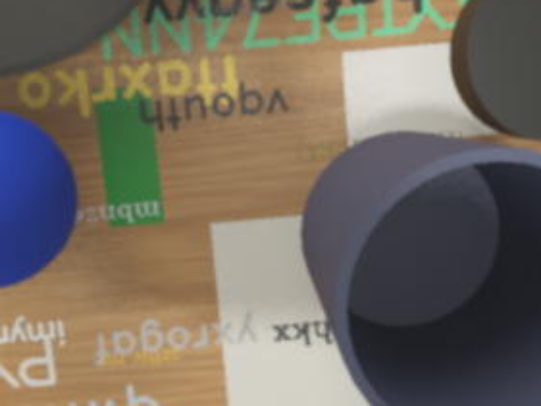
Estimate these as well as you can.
> what is distance of pixel <511, 368> to the camera
Report lengths in cm. Leave out the unit.
20.1
> What is the distance between the camera and pixel <137, 401>? Report lengths in cm. Leave out the unit.
26.1
> From where the camera stands, is the mug at <486, 285> or pixel <70, 206> closer?
pixel <70, 206>
> Compute the norm of the vector from pixel <89, 387> to the mug at <486, 285>. Report lengths in cm. Leave out the unit.
14.9
> Compute the depth of pixel <233, 247> in camera coordinates. Report lengths in cm. Leave out the unit.
25.4
